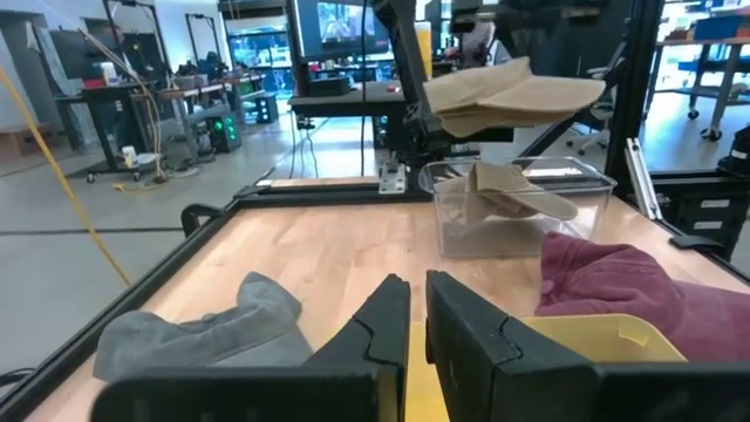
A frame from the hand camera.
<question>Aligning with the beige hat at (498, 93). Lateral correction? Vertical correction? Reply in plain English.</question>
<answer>Along its own axes, the gripper should go toward the beige hat at (498, 93) by 120 mm to the right and 40 mm up.</answer>
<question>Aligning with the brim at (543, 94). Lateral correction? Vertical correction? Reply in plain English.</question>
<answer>Along its own axes, the gripper should go toward the brim at (543, 94) by 165 mm to the right and 39 mm up.</answer>
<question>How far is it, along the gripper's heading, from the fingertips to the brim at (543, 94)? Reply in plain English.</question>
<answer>Along where the gripper points, the separation between its tips and the brim at (543, 94) is 326 mm.</answer>
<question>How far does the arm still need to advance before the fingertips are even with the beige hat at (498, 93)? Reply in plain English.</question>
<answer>Depth-wise, along the approach, the beige hat at (498, 93) lies in front of the fingers by 336 mm.</answer>
